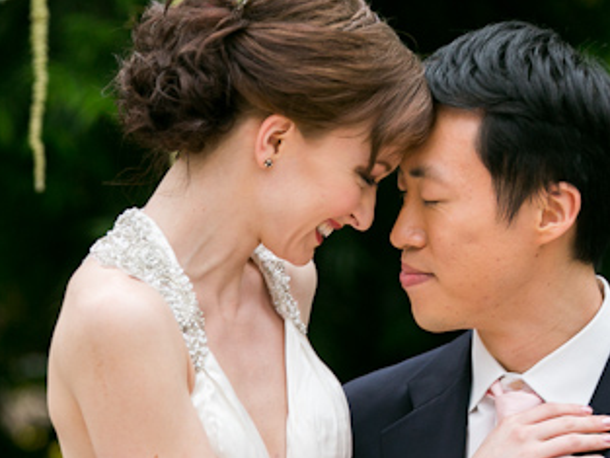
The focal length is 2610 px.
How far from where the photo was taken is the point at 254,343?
5.20 metres

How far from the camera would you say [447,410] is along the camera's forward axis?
555 centimetres

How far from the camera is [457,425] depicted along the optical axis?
551cm

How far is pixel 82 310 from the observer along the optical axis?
4.37 metres

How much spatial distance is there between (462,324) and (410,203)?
12.2 inches

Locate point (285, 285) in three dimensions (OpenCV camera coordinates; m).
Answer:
(-0.04, 0.12, 5.52)

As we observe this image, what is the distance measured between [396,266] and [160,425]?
551cm

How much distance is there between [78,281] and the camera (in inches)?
178

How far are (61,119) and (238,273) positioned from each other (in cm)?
410

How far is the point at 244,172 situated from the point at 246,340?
1.66ft

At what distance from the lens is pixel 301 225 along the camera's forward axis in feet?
15.8

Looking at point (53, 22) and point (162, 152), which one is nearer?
point (162, 152)

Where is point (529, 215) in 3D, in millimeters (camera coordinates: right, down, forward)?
(443, -27, 5166)

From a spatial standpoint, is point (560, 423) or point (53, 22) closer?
point (560, 423)

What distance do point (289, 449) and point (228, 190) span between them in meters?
0.53

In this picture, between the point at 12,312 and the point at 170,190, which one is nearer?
the point at 170,190

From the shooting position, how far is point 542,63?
5161 mm

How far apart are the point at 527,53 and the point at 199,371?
103cm

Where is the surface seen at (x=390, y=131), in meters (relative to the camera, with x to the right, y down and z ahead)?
(0.16, -0.18, 4.87)

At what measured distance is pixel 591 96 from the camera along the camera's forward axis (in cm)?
517

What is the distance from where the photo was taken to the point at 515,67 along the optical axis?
16.9ft
